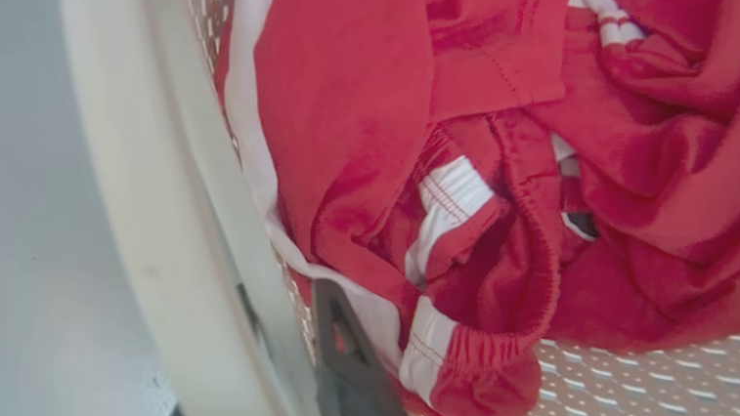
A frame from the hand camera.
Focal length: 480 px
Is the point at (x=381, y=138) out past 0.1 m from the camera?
yes
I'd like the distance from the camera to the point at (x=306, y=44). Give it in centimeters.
17.1
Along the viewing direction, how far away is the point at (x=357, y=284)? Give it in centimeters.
19.9
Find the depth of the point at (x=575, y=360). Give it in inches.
8.8
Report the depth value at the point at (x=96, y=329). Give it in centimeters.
18.6
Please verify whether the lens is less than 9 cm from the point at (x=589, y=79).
no
